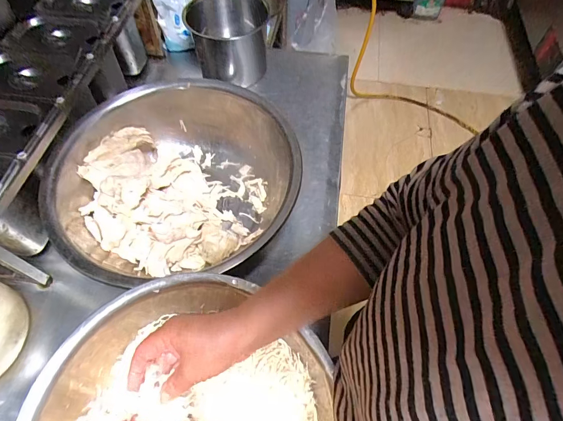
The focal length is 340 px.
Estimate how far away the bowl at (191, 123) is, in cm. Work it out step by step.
Endpoints: (39, 182), (301, 182)
True size ≈ 43.8 cm
Size in pixels = 301 - 39 = 262 px
Distance from the camera = focal length × true size / size in pixels = 340 × 43.8 / 262 = 56.8 cm
